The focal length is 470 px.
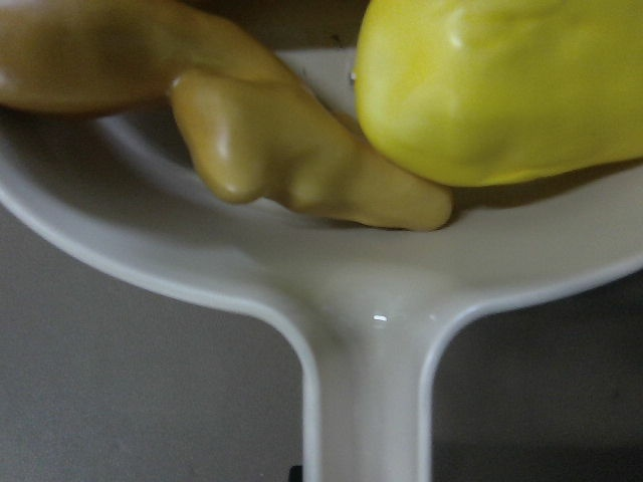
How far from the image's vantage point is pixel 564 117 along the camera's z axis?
0.368 ft

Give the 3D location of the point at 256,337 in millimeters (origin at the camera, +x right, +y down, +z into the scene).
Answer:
(-26, 37, 183)

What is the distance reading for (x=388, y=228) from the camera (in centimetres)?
15.8

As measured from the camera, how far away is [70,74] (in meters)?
0.108

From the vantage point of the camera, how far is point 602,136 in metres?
0.117

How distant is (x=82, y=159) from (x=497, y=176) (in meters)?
0.121

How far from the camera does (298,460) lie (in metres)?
0.197

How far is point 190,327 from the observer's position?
0.182 metres

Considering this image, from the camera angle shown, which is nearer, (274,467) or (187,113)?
(187,113)

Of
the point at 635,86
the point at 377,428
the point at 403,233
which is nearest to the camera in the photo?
the point at 635,86

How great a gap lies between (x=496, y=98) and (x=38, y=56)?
103mm

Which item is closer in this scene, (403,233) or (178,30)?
(178,30)

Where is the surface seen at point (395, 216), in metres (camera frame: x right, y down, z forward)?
(0.023, -0.009, 0.146)

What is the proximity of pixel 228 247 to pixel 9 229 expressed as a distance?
0.092 metres

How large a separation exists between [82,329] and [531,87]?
0.174 metres

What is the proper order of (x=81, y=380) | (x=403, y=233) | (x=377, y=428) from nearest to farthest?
(x=377, y=428) < (x=403, y=233) < (x=81, y=380)

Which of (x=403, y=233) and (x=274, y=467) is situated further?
(x=274, y=467)

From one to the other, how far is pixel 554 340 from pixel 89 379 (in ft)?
0.606

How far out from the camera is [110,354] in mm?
185

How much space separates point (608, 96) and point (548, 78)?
0.017m

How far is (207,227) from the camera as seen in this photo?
14.7 centimetres

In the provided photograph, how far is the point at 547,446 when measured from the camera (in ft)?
0.638

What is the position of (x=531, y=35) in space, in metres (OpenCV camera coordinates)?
(0.045, -0.045, 0.100)
